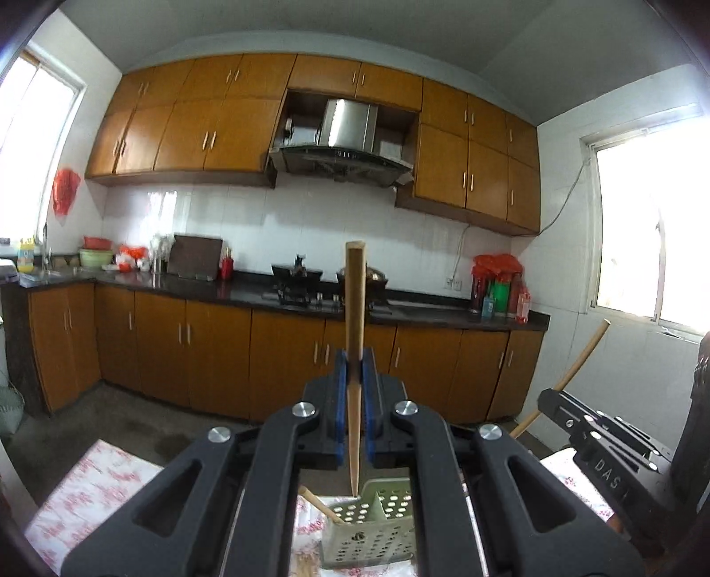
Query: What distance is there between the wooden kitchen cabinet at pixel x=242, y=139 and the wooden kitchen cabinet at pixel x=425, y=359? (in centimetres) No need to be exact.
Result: 165
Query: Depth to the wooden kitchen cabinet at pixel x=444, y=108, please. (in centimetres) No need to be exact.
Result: 149
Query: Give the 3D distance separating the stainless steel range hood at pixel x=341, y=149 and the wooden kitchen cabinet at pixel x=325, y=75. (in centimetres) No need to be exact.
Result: 63
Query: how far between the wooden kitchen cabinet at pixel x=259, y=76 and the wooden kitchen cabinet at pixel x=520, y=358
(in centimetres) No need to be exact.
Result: 254
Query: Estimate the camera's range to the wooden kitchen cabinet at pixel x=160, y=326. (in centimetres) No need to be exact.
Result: 120
